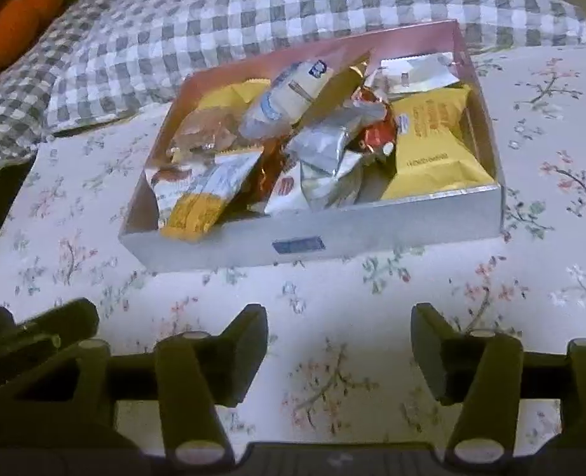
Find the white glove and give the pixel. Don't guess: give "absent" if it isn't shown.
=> absent
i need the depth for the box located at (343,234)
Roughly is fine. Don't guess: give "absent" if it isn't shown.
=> 11 in
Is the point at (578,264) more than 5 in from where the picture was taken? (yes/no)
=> yes
